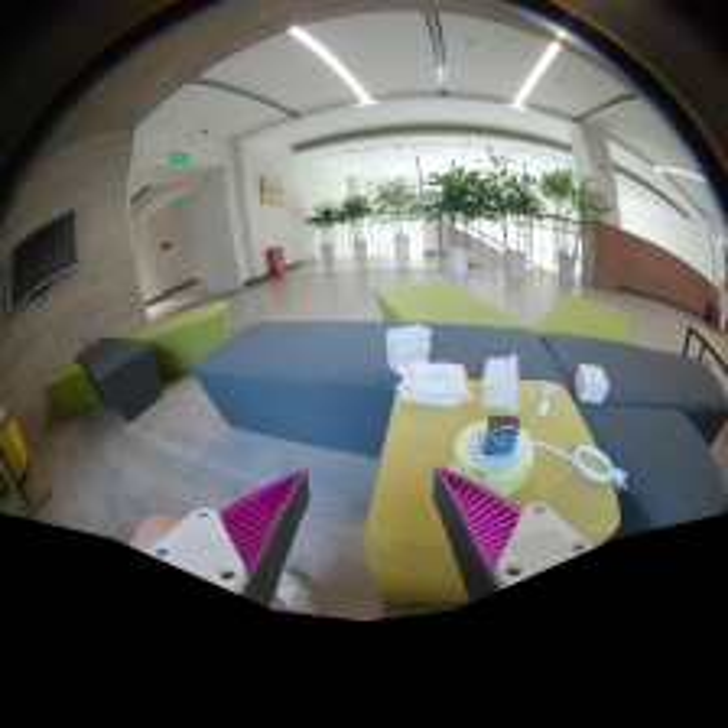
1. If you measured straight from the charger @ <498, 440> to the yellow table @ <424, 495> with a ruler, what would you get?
5.3 inches
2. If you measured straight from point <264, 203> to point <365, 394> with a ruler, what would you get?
211.7 inches
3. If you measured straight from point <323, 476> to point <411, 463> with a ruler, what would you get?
21.7 inches
